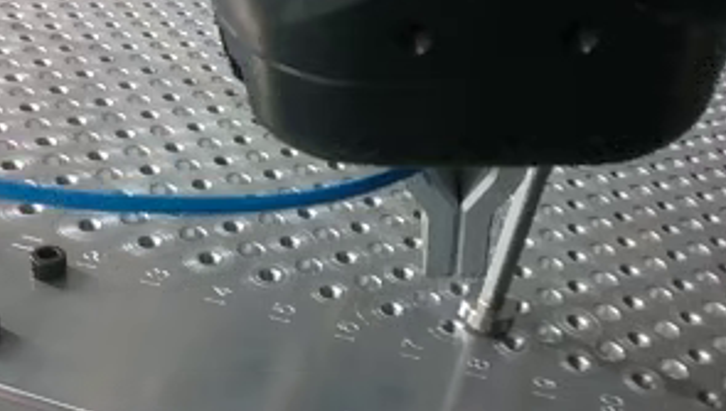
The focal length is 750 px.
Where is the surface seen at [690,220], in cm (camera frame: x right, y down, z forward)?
(14.2, 0.6, 31.9)

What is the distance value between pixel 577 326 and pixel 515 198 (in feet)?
0.197

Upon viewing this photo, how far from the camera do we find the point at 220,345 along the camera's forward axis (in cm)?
21.1

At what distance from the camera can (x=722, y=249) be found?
302 mm

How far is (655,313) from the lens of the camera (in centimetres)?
25.7

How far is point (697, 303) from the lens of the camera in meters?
0.266

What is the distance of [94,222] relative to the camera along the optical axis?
0.249m

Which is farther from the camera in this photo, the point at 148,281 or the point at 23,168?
the point at 23,168

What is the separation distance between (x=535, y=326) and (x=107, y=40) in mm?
254

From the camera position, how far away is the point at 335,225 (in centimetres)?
27.1

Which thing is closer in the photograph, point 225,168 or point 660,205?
point 225,168

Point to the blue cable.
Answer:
(116, 195)

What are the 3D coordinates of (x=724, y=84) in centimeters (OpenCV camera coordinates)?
(23.7, -7.9, 48.3)

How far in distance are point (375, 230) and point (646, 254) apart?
108 millimetres

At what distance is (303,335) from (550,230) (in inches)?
4.73

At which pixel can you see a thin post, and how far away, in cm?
(508, 257), 22.2 cm

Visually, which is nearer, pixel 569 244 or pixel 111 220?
pixel 111 220

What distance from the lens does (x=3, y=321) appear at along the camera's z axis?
204 mm

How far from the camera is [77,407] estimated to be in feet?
0.604
